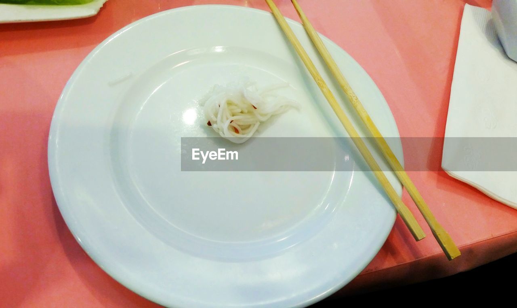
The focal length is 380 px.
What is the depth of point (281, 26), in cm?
29.9
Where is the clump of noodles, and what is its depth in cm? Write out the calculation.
Pixel: (243, 108)
Opposite edges: (204, 116), (295, 102)
Span in the image = √((295 − 204)² + (116 − 102)²) = 92 px
True span ≈ 6.8 cm
Distance from the camera = focal length × true span / span in the image = 380 × 6.8 / 92 = 28.1 cm
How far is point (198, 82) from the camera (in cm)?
29.5
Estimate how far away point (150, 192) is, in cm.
24.9
